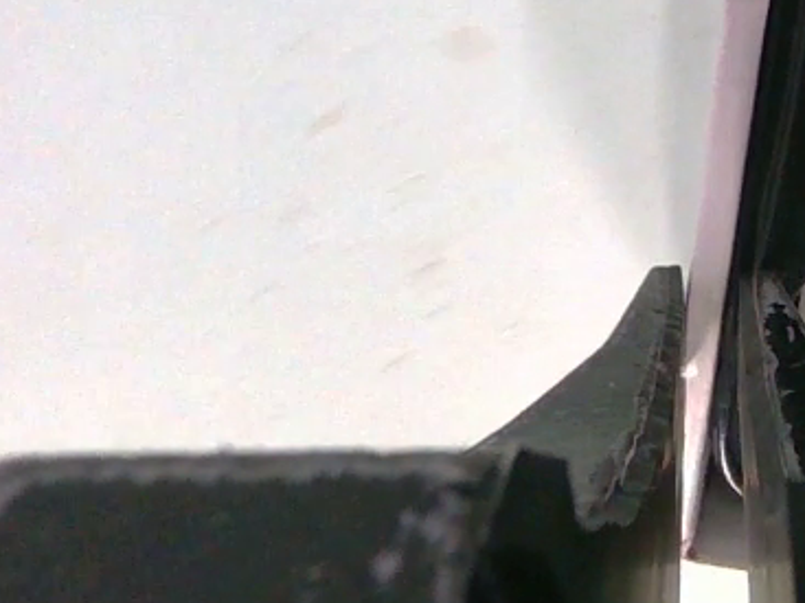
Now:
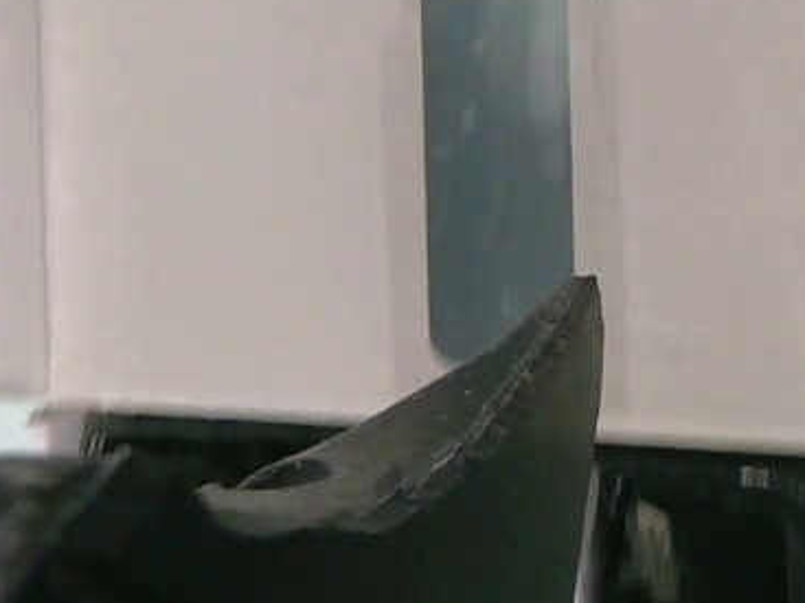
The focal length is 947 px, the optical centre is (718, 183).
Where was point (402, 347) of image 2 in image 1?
out of view
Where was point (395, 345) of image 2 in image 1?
out of view
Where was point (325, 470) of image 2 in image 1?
on the gripper
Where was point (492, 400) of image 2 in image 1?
on the gripper
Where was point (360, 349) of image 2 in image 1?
out of view
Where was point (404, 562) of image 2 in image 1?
on the gripper
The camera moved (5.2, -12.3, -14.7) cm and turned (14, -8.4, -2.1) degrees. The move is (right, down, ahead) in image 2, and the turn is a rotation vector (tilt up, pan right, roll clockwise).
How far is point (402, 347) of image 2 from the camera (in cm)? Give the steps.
Same point in image 1: out of view, so can't triangulate
Estimated depth ≈ 26.7 cm
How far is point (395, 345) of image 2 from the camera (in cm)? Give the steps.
Same point in image 1: out of view, so can't triangulate
Estimated depth ≈ 26.8 cm
